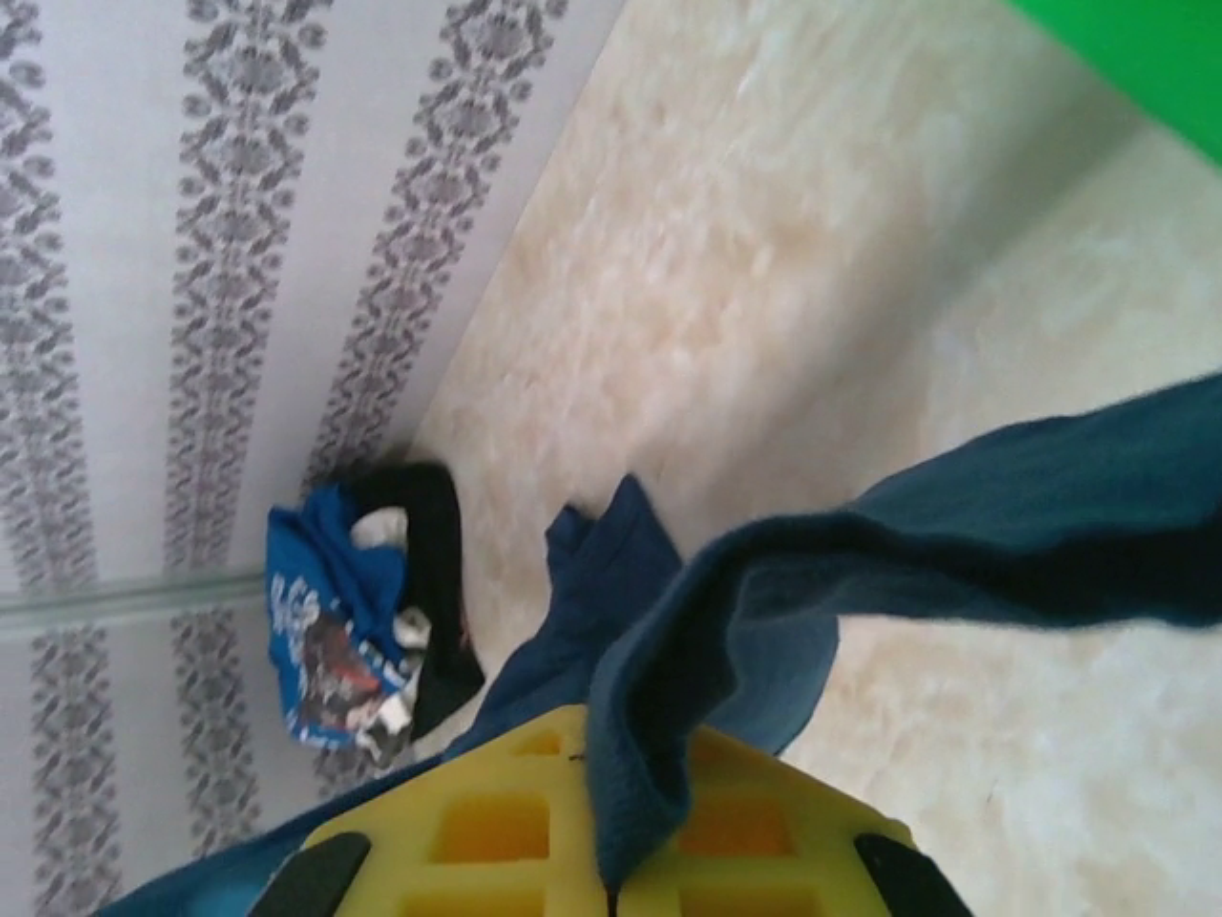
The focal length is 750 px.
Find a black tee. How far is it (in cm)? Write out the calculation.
Position in the image: (436, 545)
Endpoints: (391, 464), (461, 705)
Size in pixels = √((461 - 391)² + (705 - 464)²) = 251 px
Actual size ≈ 24.9 cm
Depth = focal length × actual size / size in pixels = 750 × 24.9 / 251 = 74.4 cm
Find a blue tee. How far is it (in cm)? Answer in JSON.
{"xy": [316, 619], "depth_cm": 73.0}
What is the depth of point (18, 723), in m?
0.786
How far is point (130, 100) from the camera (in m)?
0.421
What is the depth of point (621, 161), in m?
0.479
